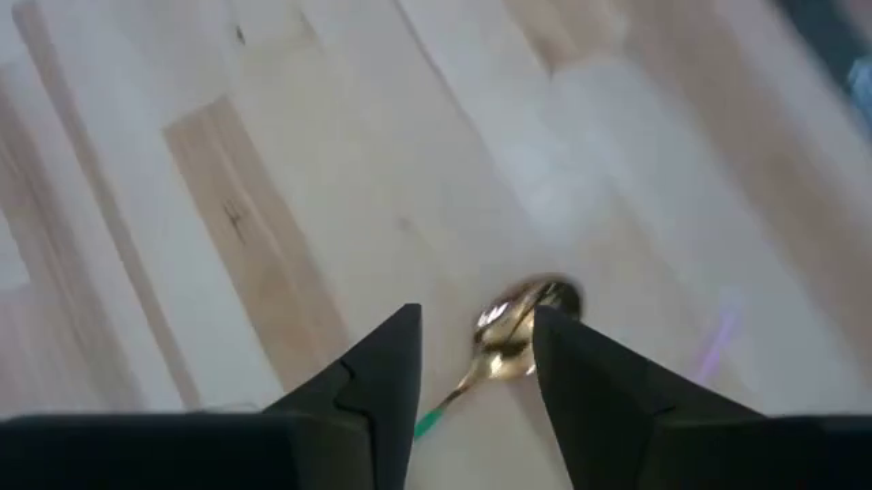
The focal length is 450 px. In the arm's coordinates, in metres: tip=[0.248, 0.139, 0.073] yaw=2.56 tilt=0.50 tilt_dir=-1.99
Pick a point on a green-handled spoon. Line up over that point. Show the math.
Green-handled spoon: pixel (515, 327)
Going straight down, the gripper lands at: (478, 316)
Gap right in the image ≈ 0.016 m
Gap up in the image ≈ -0.005 m
Image right, in the arm's axes = (cos(yaw), sin(yaw)) = (cos(2.56), sin(2.56)) = (-0.836, 0.549)
Image up, in the arm's axes = (-sin(yaw), cos(yaw)) = (-0.549, -0.836)
Move = gap right × image right + gap up × image up = 0.016 × (-0.836, 0.549) + (-0.005) × (-0.549, -0.836) = (-0.011, 0.013) m
New position = tip + move = (0.248, 0.139) + (-0.011, 0.013) = (0.237, 0.152) m
Length of the move = √((-0.011)² + 0.013²) = 0.017 m
Already lined up (within 0.02 m)? 0.017 < 0.02, so yes
